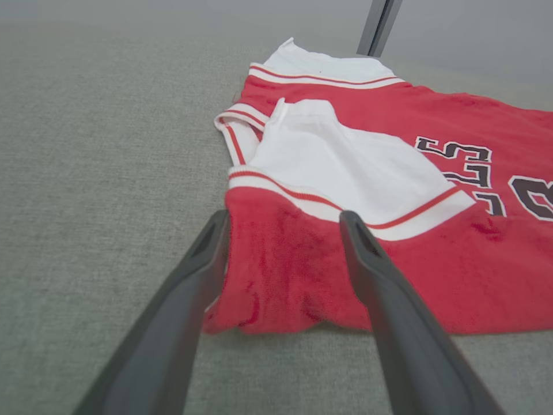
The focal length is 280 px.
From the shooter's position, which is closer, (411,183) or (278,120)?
(411,183)

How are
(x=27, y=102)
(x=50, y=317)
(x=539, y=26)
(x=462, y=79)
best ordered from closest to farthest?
1. (x=50, y=317)
2. (x=27, y=102)
3. (x=462, y=79)
4. (x=539, y=26)

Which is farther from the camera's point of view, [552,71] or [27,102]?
[552,71]

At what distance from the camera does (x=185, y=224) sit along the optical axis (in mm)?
161

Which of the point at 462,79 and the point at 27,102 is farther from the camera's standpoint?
the point at 462,79

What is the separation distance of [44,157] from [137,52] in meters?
0.173

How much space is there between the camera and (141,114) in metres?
0.216

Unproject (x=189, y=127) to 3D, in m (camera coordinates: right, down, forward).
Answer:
(-0.065, -0.060, 0.212)

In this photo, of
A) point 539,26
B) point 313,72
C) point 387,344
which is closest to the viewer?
point 387,344

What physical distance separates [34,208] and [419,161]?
9.39 inches

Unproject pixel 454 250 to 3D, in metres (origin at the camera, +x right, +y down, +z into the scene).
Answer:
(0.107, 0.026, 0.162)

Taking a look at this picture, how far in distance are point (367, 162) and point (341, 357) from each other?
0.402 ft

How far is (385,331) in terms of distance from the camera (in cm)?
6.7

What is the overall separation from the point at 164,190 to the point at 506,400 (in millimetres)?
211

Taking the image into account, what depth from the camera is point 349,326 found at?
0.451 ft

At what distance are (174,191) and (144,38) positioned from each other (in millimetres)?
255

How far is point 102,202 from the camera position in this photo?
0.165 meters

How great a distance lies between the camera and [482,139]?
236 mm

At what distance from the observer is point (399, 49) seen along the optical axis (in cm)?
66.4

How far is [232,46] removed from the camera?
13.11 inches

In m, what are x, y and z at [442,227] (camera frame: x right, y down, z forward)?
(0.103, 0.013, 0.168)

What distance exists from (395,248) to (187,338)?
0.128 m

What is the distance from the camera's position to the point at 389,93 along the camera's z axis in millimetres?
267
